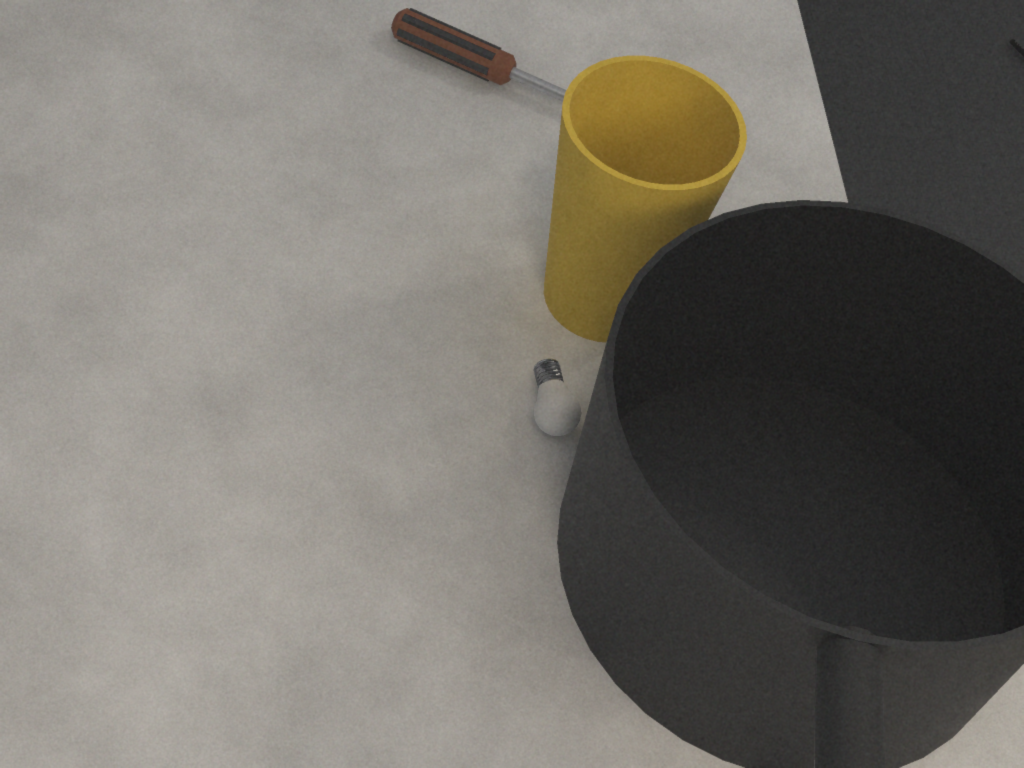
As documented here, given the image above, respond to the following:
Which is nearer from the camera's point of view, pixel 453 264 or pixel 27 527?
pixel 27 527

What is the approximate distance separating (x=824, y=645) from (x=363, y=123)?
382mm

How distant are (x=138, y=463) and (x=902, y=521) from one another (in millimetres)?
324

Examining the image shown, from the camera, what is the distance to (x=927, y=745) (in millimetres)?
632

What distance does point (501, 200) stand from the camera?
2.596 feet

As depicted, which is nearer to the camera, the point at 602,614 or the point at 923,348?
the point at 602,614

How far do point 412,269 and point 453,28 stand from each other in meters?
0.150

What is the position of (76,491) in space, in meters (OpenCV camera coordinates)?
(-0.175, 0.043, 0.661)

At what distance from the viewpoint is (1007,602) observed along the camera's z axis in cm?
68.9

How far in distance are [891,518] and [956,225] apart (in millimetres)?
192

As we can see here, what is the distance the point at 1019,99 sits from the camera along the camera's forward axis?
89.4 cm

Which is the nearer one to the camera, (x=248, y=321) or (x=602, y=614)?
(x=602, y=614)

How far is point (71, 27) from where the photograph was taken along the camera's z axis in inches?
32.14

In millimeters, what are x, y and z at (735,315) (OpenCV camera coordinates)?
(96, -29, 705)

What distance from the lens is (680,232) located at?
0.682m

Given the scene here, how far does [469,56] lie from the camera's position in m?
0.828

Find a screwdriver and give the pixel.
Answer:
(464,51)

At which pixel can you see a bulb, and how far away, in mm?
[554, 400], 700 mm

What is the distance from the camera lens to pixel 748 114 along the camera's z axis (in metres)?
0.854
